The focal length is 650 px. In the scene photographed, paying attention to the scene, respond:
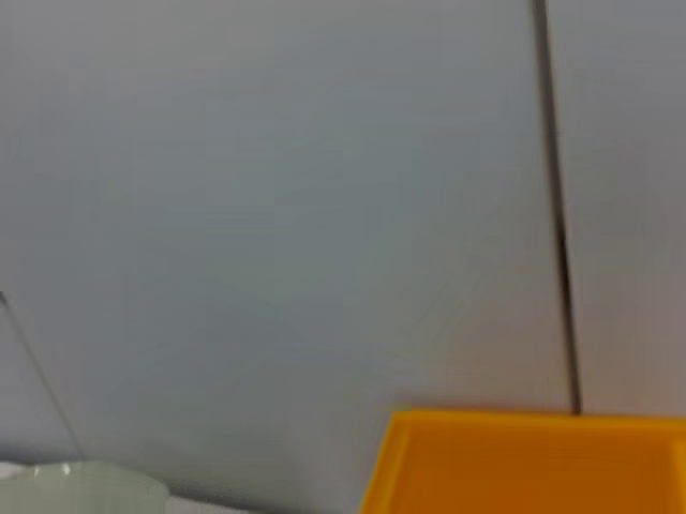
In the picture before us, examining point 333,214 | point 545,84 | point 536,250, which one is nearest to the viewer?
point 545,84

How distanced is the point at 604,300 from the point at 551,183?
2.30 inches

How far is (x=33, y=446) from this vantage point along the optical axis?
56.2 cm

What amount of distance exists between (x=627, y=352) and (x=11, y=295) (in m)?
0.406

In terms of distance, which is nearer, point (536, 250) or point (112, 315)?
point (536, 250)

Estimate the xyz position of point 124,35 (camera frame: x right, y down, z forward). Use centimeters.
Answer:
(-11.2, -11.1, 32.6)

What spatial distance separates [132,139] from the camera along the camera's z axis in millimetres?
355

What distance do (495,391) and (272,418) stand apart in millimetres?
150

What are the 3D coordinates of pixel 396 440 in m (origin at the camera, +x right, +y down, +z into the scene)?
(0.022, 0.088, 0.315)

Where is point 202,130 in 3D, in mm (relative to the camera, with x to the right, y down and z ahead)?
(-76, -66, 333)

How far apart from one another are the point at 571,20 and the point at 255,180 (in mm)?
166

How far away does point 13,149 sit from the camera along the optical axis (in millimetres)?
396

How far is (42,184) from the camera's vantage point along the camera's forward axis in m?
0.400

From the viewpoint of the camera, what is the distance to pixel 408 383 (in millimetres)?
353

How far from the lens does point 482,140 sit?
0.901 feet

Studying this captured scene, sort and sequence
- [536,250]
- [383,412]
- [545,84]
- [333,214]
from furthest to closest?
[383,412] → [333,214] → [536,250] → [545,84]

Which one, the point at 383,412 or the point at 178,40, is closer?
the point at 178,40

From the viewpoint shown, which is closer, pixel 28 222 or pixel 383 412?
pixel 383 412

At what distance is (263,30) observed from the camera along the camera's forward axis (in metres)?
0.294

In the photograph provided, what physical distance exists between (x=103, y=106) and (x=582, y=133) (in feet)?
0.805

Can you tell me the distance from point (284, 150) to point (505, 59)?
114mm

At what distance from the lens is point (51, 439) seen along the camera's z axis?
545 mm

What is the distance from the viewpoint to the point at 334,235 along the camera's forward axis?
0.327 metres
